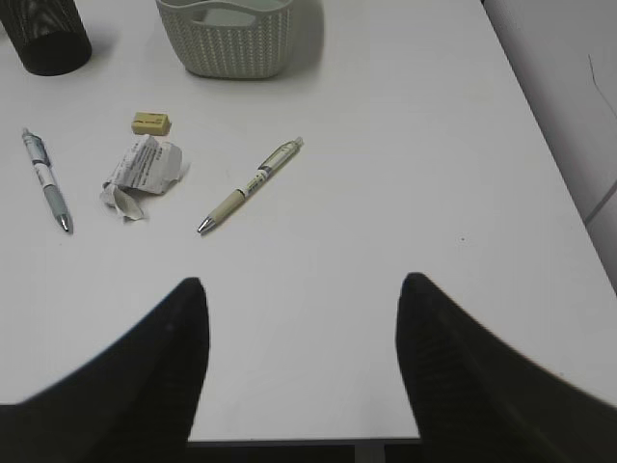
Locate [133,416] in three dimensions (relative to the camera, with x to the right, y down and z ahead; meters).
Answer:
(-0.026, 0.030, 0.071)

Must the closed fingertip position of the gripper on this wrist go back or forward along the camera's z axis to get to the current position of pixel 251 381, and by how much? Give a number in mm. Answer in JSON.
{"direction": "forward", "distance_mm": 210}

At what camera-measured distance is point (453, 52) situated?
580 mm

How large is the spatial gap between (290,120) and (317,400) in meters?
0.287

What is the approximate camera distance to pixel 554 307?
373mm

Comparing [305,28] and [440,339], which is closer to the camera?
[440,339]

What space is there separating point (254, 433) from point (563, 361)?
0.743ft

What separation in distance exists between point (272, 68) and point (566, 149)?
31.9 cm

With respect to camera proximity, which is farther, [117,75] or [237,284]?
[117,75]

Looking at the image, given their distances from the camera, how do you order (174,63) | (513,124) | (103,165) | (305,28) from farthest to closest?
(305,28), (174,63), (513,124), (103,165)

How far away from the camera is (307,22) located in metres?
0.612

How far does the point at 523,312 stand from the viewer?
370mm

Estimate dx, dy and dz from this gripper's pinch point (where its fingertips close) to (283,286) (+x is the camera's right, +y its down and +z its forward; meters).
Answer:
(-0.020, 0.032, 0.256)

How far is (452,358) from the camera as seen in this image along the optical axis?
0.280ft

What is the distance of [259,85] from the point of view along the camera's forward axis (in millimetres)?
533

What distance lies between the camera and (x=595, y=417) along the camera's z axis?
0.064m

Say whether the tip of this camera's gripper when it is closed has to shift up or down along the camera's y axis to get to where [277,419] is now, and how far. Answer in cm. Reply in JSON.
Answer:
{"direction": "down", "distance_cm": 11.1}

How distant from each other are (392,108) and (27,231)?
0.371 m

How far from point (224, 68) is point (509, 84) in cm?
32.3

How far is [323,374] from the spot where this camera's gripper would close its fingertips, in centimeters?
23.2

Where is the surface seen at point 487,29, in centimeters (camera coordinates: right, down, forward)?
(22.6, -23.7, 61.1)

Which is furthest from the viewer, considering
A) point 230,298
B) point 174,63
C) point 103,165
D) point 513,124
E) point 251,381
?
point 174,63

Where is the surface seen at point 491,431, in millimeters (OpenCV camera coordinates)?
(26, 31, 69)

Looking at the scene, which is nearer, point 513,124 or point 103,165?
point 103,165

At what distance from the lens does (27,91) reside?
517mm

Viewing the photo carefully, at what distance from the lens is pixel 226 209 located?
414 mm

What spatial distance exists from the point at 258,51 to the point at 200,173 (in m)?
0.150
